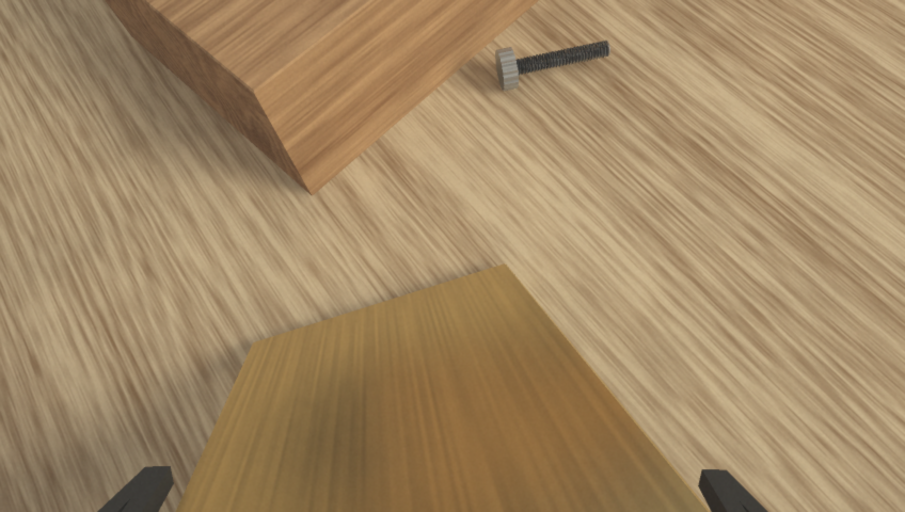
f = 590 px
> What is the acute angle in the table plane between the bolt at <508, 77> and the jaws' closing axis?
Roughly 11 degrees
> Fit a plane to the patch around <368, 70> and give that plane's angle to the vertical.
Roughly 0 degrees
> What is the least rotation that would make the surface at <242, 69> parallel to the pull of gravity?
Roughly 90 degrees
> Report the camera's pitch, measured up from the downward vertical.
Roughly 26 degrees
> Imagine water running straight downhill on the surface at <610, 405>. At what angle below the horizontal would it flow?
Roughly 47 degrees
